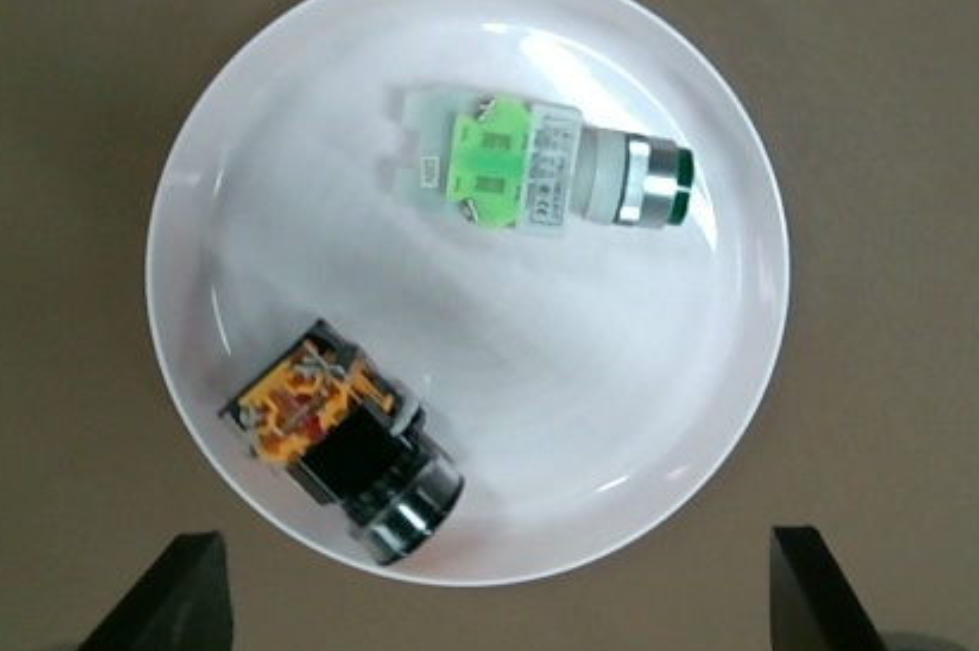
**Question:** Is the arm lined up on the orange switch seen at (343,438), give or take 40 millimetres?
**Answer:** Nope

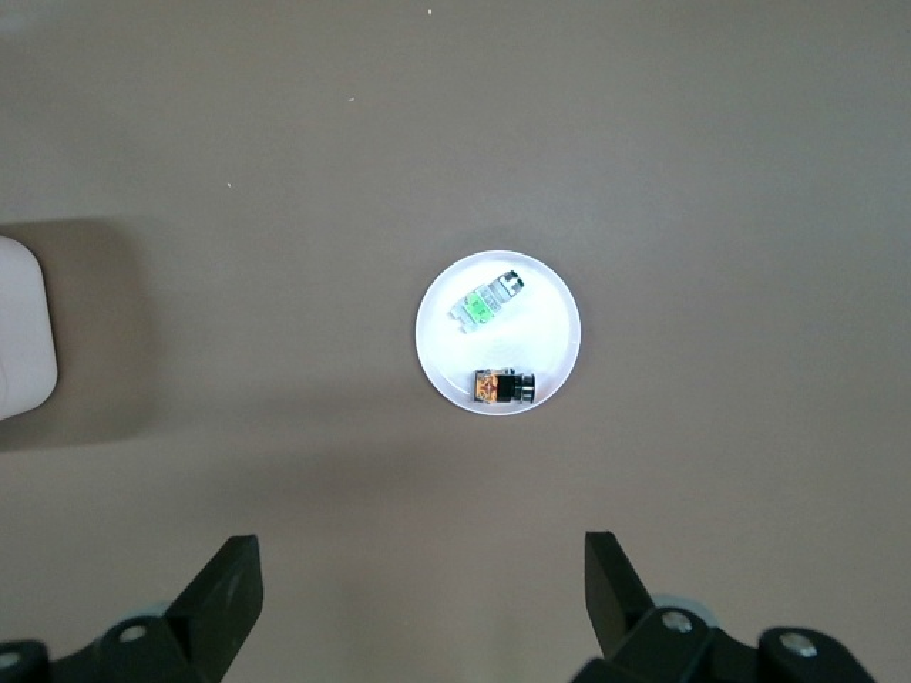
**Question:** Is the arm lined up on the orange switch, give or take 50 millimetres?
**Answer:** Nope

